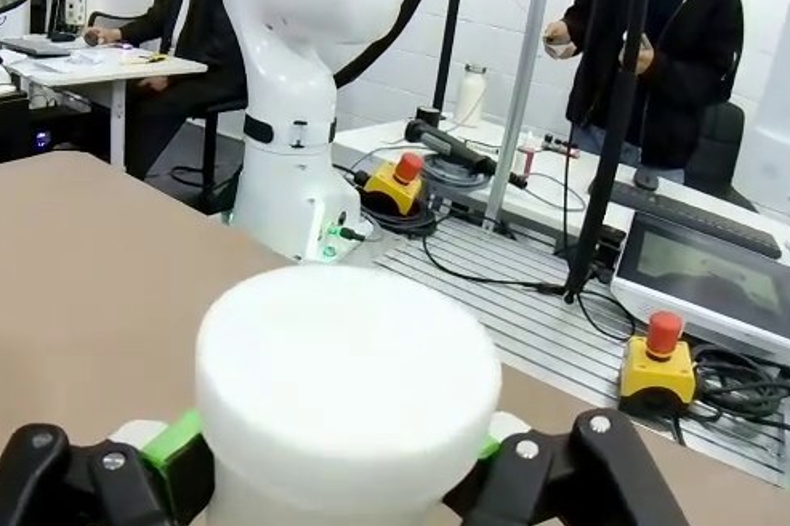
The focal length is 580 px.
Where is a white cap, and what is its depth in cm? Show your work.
Position in the image: (350, 382)
Edges: (197, 389), (499, 389)
Size in the image = 499 − 197 = 302 px
Physical size ≈ 5.2 cm
Depth = focal length × physical size ÷ size in the image = 580 × 5.2 ÷ 302 = 10.0 cm
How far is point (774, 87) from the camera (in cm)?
78.0
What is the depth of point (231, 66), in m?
2.328
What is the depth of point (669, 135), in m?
1.256
